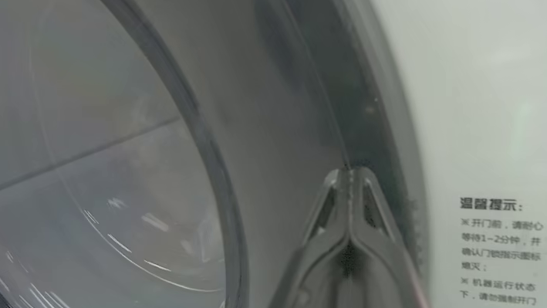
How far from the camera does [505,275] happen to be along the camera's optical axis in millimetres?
137

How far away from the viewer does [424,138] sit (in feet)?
0.41

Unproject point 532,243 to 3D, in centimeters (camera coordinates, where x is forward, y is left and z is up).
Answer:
(12.9, -9.6, -3.5)

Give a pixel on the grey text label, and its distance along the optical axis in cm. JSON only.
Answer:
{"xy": [500, 250], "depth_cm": 13.4}

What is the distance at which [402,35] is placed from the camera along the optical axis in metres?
0.11

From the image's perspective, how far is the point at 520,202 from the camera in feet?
0.41

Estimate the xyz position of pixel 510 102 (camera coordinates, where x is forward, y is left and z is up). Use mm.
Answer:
(116, -80, 17)

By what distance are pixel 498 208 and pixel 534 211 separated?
1.3cm

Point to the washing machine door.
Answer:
(68,159)

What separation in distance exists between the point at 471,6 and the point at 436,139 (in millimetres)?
46

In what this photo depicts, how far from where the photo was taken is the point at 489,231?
0.435 ft

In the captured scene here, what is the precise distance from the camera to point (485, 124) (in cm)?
12.0

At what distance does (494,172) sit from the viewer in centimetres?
12.4

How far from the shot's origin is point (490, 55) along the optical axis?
0.12 meters
